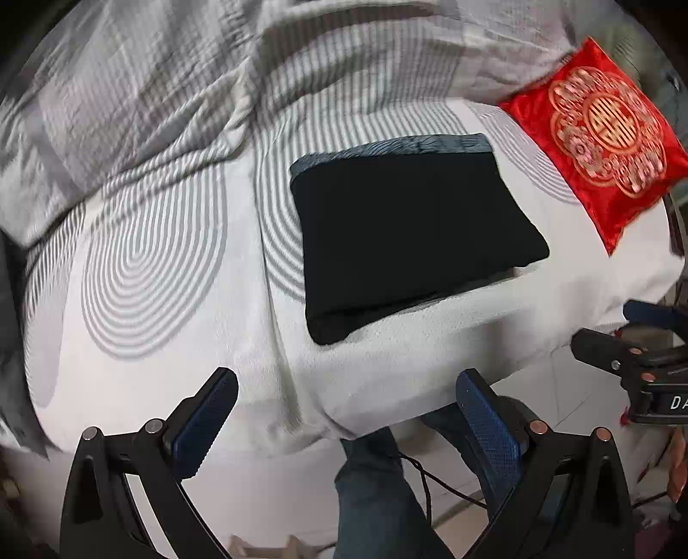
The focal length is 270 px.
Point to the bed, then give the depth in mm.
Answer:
[129, 344], 277 mm

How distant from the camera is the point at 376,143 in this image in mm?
274

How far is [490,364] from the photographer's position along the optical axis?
0.321m

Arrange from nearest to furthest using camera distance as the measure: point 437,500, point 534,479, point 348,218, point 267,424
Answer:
point 534,479 → point 348,218 → point 267,424 → point 437,500

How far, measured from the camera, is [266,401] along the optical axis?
0.293m

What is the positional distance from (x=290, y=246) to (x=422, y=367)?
0.224m

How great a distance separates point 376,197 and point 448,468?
910 mm

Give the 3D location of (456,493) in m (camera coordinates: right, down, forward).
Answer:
(0.401, 0.729, 0.706)

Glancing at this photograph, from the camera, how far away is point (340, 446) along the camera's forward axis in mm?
727

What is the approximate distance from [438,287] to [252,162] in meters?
0.355

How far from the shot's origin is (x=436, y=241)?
0.813 feet

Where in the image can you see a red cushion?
(602, 142)

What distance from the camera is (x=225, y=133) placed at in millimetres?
348

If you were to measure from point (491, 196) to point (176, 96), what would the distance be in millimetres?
479

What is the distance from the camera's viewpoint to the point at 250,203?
363mm

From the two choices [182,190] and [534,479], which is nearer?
[534,479]

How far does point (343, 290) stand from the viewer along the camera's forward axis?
23.8 cm

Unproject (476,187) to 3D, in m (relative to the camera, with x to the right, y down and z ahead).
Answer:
(0.150, -0.123, 0.264)

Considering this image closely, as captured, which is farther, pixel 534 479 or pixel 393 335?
pixel 393 335
